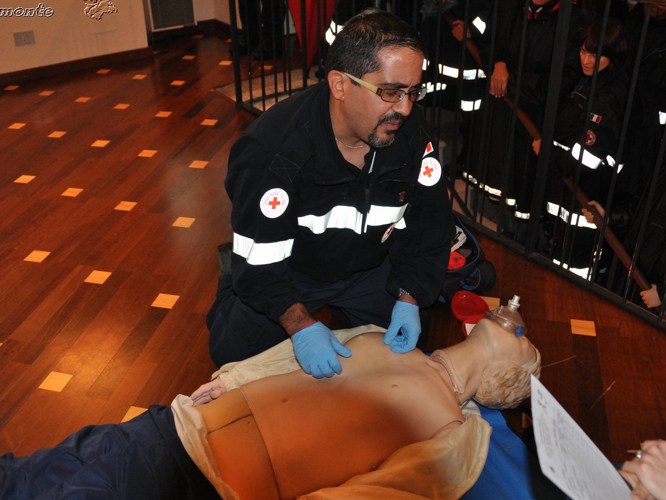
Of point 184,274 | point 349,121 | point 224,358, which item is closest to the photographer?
point 349,121

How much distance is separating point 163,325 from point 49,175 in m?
1.65

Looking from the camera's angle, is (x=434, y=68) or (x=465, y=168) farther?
(x=465, y=168)

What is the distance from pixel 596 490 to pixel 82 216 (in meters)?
2.94

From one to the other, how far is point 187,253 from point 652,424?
82.3 inches

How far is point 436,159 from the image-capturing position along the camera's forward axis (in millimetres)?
2184

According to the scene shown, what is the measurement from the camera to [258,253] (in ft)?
6.76

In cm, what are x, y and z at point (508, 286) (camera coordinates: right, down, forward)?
(78, 16, 291)

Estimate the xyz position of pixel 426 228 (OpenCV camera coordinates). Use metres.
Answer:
(0.33, -0.07, 2.29)

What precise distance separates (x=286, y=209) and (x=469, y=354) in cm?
71

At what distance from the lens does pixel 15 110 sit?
4.69 metres

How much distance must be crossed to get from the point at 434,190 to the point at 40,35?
4272mm

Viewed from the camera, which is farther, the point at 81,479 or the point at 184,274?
the point at 184,274

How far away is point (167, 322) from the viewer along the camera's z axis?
8.92 ft

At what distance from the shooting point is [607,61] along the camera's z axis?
10.1 ft

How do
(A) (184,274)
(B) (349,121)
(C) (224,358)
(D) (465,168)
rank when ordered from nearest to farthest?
1. (B) (349,121)
2. (C) (224,358)
3. (A) (184,274)
4. (D) (465,168)

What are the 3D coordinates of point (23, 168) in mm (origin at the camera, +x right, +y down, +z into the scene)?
(-1863, -494, 3891)

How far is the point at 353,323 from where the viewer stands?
8.07 feet

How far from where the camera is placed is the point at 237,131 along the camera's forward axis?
14.4 feet

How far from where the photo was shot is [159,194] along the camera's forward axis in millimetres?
3641

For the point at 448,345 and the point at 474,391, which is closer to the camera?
the point at 474,391

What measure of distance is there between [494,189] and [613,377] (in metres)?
1.59

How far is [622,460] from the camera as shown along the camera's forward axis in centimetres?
211
